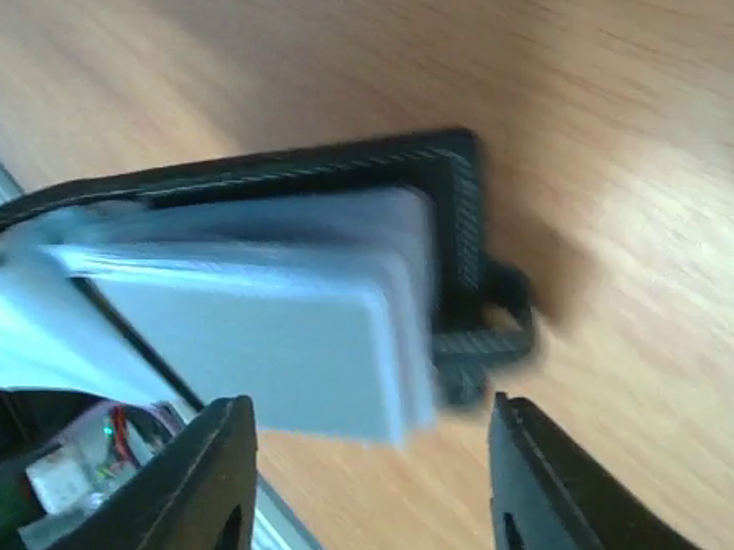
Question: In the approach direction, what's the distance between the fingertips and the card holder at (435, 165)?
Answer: Around 3.2 cm

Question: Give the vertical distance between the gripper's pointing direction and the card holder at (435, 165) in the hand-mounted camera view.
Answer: Up: 2.9 cm

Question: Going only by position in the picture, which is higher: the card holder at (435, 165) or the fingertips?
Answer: The card holder at (435, 165)

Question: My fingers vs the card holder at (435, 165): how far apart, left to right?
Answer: Right: 1.1 cm

